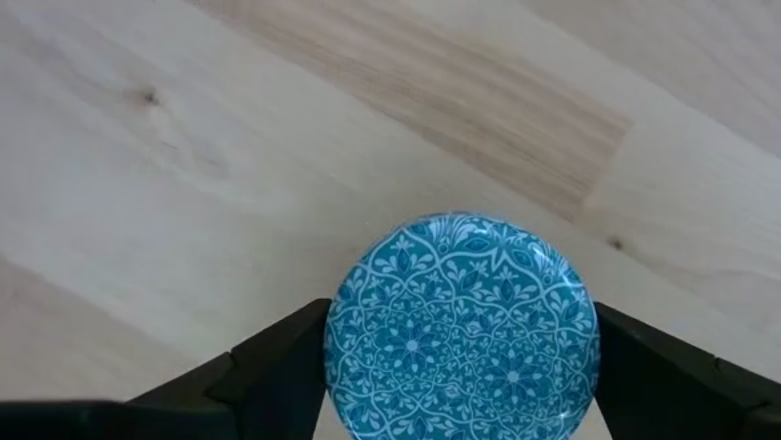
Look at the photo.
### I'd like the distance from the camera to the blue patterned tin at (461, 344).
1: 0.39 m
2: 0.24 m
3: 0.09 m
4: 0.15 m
3: 0.09 m

